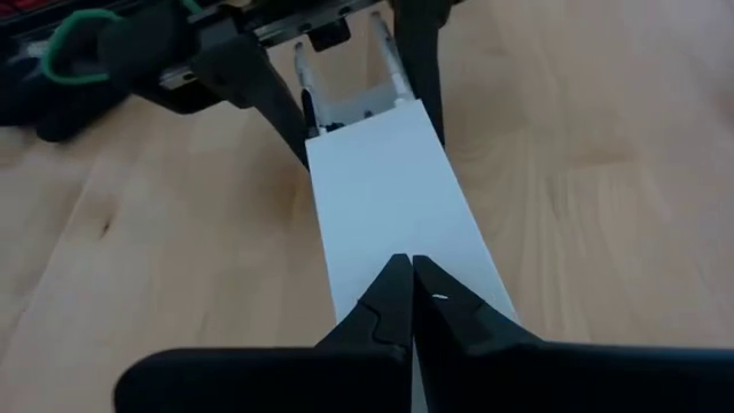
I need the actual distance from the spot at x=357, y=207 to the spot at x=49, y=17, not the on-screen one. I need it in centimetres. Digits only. 49.7
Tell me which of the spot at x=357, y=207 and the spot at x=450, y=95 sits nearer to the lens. spot at x=357, y=207
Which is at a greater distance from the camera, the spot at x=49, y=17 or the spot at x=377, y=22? spot at x=49, y=17
